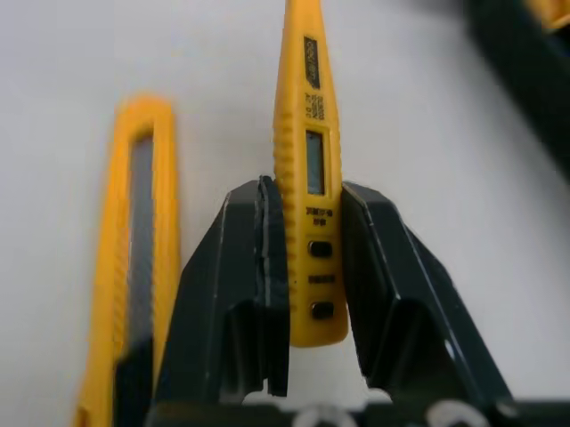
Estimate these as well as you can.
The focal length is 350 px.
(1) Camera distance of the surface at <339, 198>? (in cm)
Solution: It's about 8.8 cm away.
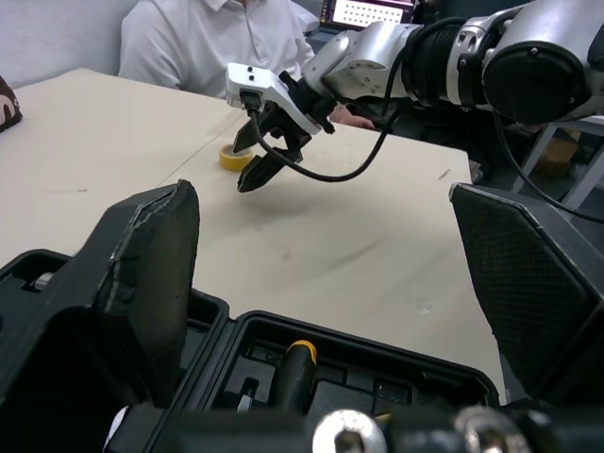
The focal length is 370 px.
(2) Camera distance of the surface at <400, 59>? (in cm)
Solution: It's about 33.0 cm away.
